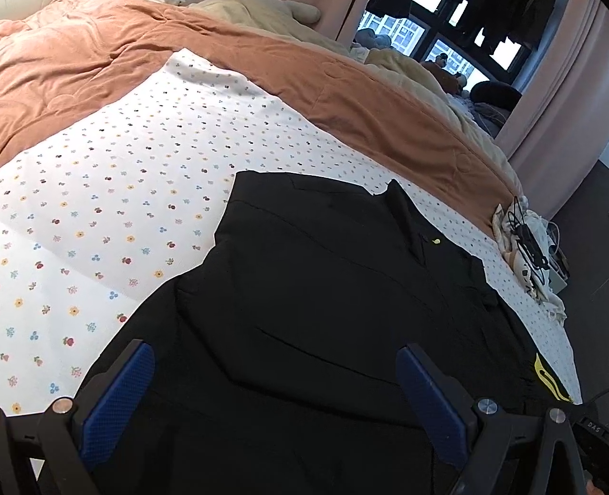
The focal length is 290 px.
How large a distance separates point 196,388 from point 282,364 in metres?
0.06

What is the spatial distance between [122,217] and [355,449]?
0.885 ft

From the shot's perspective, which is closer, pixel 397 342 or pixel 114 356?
pixel 114 356

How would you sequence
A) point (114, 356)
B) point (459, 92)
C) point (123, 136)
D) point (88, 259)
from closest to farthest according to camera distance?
point (114, 356), point (88, 259), point (123, 136), point (459, 92)

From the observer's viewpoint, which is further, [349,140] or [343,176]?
[349,140]

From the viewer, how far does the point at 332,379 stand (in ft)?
0.65

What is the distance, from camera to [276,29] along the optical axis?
27.25 inches

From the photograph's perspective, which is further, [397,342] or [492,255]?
[492,255]

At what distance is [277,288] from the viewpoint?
227mm

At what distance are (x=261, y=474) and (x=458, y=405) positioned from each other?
0.12 meters

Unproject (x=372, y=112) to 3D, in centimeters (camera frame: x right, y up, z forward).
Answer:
(15.2, 29.2, 58.0)

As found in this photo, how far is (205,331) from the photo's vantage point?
17.8 cm

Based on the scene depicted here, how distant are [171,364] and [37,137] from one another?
34.4 centimetres

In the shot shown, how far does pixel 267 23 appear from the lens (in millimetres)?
681

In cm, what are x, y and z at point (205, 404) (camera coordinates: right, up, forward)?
(-5.6, -9.2, 14.8)

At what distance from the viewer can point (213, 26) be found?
0.50m

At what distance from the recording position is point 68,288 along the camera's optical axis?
15.9 centimetres

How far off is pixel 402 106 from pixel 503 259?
1.403 ft

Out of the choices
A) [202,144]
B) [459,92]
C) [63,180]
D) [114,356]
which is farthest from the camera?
[459,92]

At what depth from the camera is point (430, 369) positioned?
8.9 centimetres

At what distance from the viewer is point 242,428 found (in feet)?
0.48

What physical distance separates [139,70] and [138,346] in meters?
0.53

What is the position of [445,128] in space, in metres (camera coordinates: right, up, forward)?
(0.351, 0.291, 0.622)
